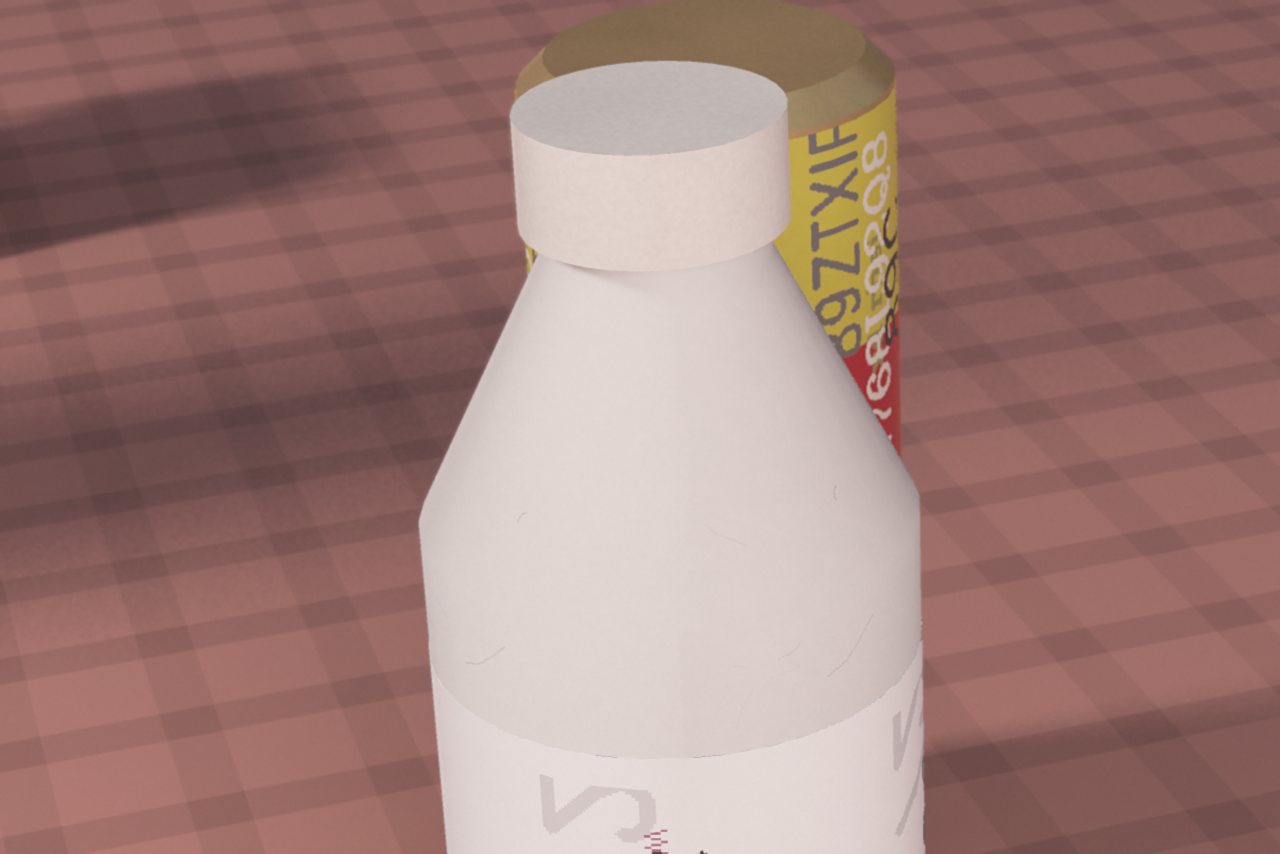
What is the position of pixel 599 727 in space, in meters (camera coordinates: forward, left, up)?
(0.343, 0.004, -0.033)

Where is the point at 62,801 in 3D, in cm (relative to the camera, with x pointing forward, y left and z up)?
(52.2, 9.6, -6.2)

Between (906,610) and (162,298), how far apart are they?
389mm

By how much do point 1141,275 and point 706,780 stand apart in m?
0.377

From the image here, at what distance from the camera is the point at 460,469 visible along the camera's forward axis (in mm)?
352

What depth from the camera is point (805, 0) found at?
888 mm

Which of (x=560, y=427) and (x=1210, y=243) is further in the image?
(x=1210, y=243)

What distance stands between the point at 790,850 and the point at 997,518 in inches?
9.98

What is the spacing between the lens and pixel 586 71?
352 mm

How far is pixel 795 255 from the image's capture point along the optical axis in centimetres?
42.6

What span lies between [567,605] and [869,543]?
0.113ft

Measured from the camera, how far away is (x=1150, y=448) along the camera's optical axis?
0.621m

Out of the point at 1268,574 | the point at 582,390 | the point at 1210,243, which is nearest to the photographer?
the point at 582,390

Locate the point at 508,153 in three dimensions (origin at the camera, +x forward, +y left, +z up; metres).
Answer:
(0.789, 0.033, 0.068)

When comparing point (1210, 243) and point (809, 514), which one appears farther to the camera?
point (1210, 243)

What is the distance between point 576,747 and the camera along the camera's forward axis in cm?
34.5

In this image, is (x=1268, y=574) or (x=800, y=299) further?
(x=1268, y=574)

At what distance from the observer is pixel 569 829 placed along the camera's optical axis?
1.148ft

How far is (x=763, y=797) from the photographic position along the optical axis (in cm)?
34.7

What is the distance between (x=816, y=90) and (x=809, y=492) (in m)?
0.097

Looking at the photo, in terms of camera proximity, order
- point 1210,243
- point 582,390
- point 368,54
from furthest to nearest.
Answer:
point 368,54, point 1210,243, point 582,390

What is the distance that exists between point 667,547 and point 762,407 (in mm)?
18

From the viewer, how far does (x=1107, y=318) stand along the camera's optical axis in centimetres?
67.9
